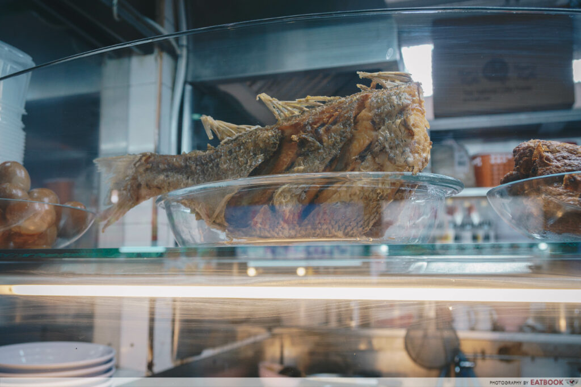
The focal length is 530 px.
A ruler laid along the clear glass bowl at (311, 207) would read about 24.0 cm.
The camera is separated from the clear glass bowl at (311, 207) by 42.7 cm.
